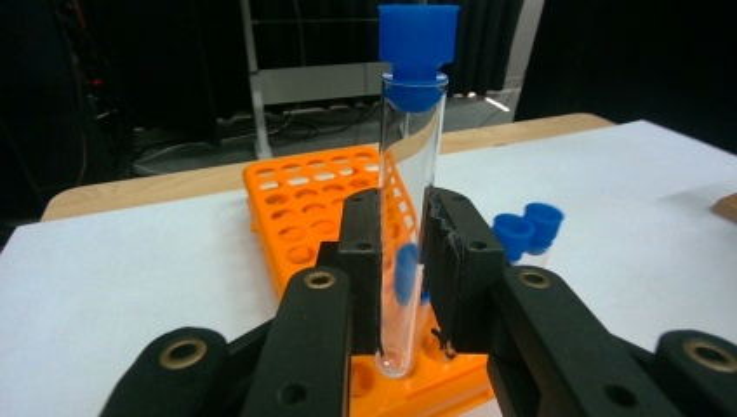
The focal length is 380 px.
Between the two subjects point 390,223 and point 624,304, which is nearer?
point 390,223

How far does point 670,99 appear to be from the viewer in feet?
3.48

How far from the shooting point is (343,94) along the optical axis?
1.77 m

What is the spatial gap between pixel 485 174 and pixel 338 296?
392 mm

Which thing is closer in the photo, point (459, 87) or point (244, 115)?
point (244, 115)

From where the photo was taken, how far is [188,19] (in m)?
1.32

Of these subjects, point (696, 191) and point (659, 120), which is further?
point (659, 120)

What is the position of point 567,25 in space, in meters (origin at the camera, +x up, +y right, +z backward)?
(0.640, 0.690, -1.300)

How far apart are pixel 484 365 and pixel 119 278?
258 millimetres

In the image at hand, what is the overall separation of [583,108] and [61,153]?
5.691 ft

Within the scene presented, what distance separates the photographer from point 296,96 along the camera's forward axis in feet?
5.57

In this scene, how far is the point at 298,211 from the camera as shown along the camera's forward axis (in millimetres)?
274

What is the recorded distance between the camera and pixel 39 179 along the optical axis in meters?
1.17

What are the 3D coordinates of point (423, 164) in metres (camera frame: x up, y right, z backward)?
(0.009, 0.011, -0.076)

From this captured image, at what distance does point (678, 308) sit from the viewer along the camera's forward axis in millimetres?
274

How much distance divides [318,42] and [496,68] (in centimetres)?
124.1

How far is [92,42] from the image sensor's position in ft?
5.13
